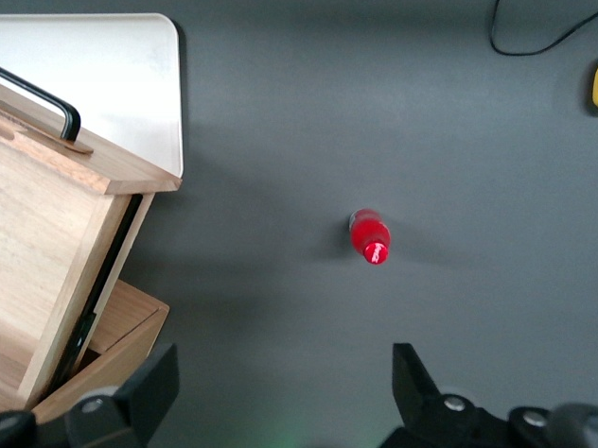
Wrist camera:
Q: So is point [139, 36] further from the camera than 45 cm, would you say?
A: Yes
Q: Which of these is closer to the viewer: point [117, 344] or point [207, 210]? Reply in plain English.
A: Of point [117, 344] and point [207, 210], the lower depth value goes to point [117, 344].
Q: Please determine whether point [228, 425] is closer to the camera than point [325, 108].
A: No
